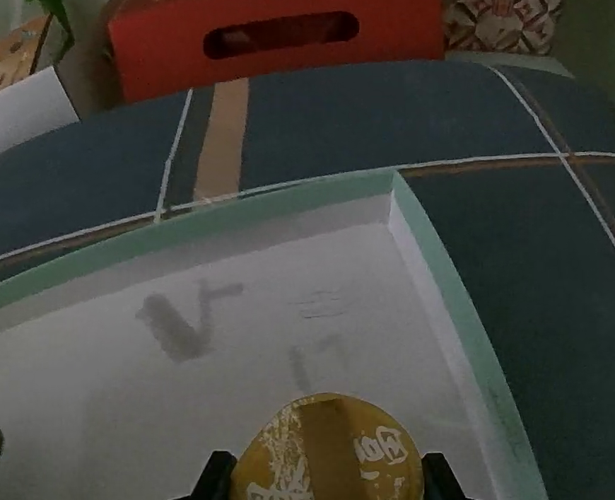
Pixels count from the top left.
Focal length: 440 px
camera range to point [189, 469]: 14.4 centimetres
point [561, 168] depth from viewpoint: 22.5 centimetres
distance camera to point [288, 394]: 15.9 centimetres
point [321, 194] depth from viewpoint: 19.1 centimetres
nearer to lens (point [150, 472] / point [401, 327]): point [150, 472]
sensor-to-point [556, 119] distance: 26.0 centimetres
